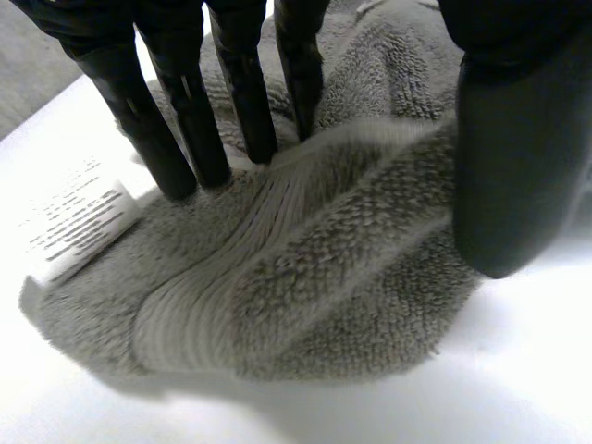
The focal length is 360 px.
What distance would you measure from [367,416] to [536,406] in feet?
0.243

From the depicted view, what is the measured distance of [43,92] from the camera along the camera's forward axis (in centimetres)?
56.8

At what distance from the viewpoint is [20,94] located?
21.50 inches

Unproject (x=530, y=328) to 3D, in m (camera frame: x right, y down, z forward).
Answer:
(0.117, 0.052, 0.180)

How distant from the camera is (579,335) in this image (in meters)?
0.174

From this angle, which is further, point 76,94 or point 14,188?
point 76,94

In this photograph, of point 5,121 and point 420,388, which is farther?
point 5,121

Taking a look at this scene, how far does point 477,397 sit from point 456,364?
1.6 cm

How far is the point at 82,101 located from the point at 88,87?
0.047 m

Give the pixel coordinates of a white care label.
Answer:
(79, 227)

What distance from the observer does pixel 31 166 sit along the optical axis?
424 millimetres

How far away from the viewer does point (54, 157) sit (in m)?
0.418

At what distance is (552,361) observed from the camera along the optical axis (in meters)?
0.169

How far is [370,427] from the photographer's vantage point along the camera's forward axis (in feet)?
0.547

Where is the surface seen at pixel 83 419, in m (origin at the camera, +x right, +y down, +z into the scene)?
(-0.114, 0.104, 0.192)

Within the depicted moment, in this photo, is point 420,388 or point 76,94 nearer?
point 420,388

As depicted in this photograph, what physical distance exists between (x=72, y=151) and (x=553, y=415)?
47.8 cm

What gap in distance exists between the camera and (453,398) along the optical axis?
16.8 cm
